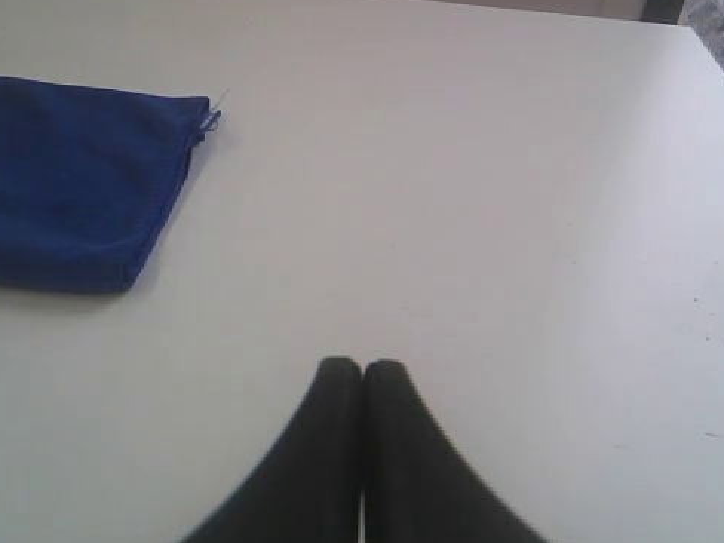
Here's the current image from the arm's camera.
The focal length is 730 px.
How far is the blue towel at x=28, y=180 from the point at x=580, y=307? No need to be exact.
0.30 meters
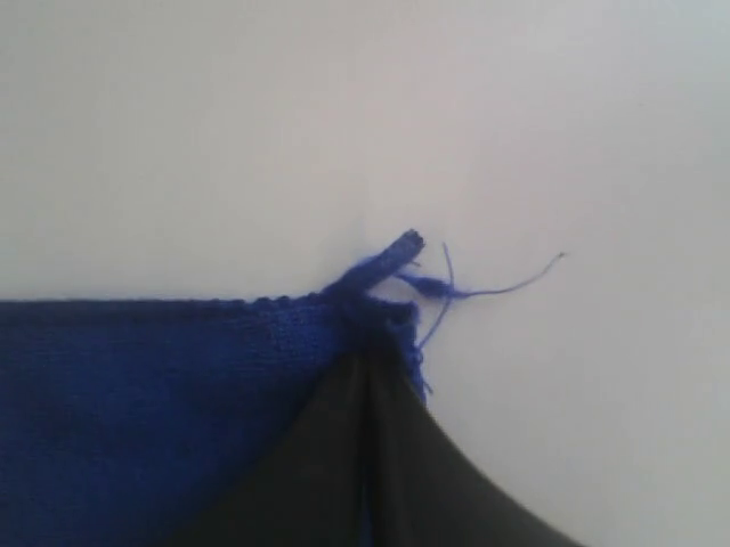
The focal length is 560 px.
How far is the towel at x=137, y=388 from the point at x=591, y=145? No need to be exact.
0.12 meters
